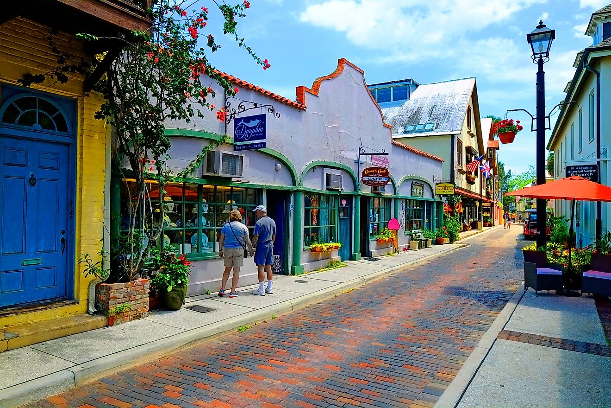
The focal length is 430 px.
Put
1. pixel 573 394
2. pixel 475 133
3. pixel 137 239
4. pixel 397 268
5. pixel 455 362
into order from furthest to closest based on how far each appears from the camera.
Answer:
pixel 475 133 > pixel 397 268 > pixel 137 239 > pixel 455 362 > pixel 573 394

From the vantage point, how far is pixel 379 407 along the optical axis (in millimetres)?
4195

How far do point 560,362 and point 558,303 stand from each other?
3.73m

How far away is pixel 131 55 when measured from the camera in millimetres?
6699

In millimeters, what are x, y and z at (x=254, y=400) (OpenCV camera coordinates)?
(-513, 1964, 4312)

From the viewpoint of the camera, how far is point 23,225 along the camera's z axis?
6047mm

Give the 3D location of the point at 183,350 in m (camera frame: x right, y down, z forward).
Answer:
(-1.68, 2.01, 5.90)

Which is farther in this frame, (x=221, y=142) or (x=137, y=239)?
(x=221, y=142)

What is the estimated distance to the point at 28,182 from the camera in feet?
20.0

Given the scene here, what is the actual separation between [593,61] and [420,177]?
9.10m

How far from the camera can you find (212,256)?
29.3ft

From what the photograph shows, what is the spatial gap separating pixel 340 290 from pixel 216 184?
12.3 feet

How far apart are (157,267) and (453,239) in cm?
1947

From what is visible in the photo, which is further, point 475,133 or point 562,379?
point 475,133

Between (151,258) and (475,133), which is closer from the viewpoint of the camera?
(151,258)

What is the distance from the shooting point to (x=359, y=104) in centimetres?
1492

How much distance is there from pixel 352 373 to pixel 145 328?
3.15 m

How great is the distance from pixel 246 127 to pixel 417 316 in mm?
4983

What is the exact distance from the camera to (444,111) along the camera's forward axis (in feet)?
102

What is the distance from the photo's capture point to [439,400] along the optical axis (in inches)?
169

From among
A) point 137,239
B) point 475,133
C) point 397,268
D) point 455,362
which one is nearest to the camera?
point 455,362

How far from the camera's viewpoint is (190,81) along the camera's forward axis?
27.2 ft

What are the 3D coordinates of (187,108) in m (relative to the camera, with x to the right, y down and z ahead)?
(-1.95, -1.57, 7.11)
